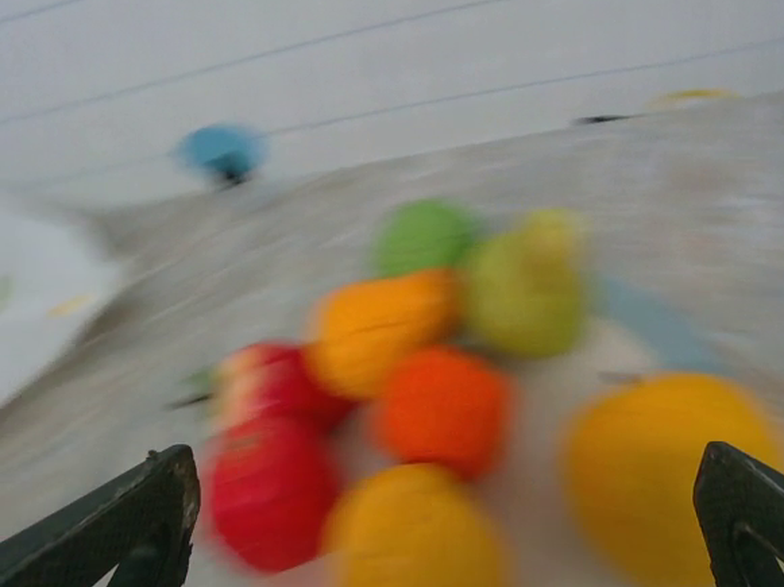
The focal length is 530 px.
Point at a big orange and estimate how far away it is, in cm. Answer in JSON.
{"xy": [668, 495], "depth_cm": 16.3}
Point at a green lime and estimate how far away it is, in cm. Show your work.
Position in the image: (425, 236)
Edges: (372, 243), (480, 227)
Size in pixels = √((480 − 372)² + (243 − 227)²) = 109 px
Actual size ≈ 6.3 cm
Depth = focal length × actual size / size in pixels = 530 × 6.3 / 109 = 30.6 cm
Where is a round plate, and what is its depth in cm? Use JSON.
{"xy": [659, 331], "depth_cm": 29.3}
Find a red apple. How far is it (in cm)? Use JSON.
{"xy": [267, 498], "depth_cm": 20.5}
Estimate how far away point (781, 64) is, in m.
0.470
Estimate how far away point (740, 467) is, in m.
0.081
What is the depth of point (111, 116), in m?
0.522
